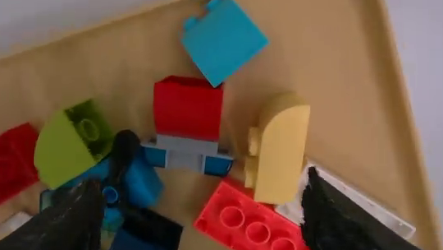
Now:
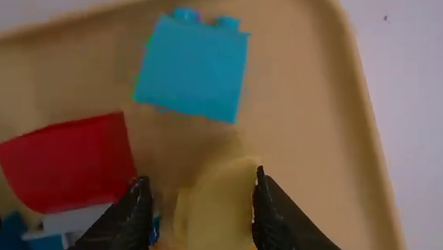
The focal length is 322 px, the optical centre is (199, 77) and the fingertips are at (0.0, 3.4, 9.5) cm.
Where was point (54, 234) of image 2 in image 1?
[162, 149]
